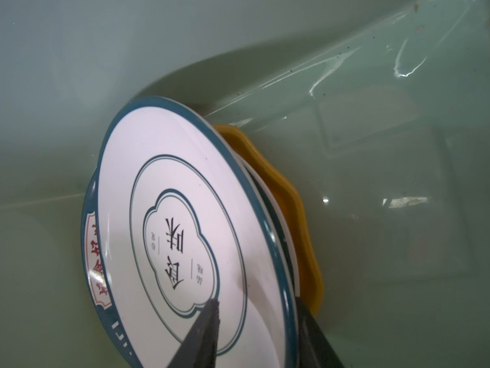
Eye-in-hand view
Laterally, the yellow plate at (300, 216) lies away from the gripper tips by 1.1 in right.
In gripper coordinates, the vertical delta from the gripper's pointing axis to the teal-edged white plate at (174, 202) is 0.9 in up.
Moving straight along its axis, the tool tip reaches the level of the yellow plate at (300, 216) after 1.7 in.
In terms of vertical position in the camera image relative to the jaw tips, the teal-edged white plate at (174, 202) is further up.
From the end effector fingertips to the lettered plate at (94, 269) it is 6.2 in.
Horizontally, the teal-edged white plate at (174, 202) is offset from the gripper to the left.
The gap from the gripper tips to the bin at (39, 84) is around 5.3 in.
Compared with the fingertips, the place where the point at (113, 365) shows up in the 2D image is lower.
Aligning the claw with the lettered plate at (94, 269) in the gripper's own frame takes 5.2 in left and 2.1 in down.
